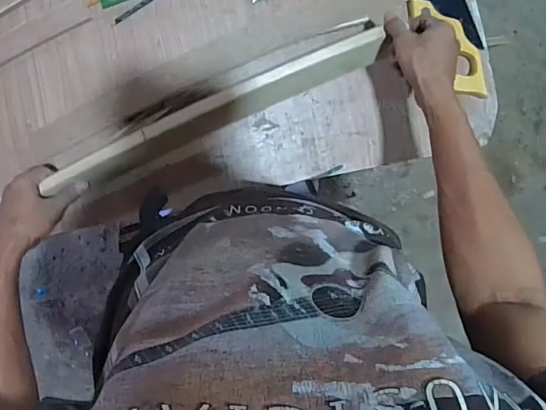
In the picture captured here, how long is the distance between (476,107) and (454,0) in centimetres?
16.0

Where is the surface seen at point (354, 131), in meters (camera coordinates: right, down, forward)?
(0.113, -0.101, 0.670)

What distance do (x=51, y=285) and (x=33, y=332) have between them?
243mm

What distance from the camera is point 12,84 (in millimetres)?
626

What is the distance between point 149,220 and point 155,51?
24.9cm

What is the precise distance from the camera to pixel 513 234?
1.306ft

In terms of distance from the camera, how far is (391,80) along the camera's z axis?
664mm

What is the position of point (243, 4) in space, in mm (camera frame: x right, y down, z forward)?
(-38, -274, 636)

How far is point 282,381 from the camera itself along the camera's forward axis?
246mm

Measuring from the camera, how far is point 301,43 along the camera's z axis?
0.64 m

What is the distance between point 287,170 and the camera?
669mm

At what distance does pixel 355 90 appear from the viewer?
66.4 centimetres

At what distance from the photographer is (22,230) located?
1.619 feet

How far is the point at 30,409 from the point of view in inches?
15.63

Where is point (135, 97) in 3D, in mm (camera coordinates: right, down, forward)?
(-181, -144, 630)
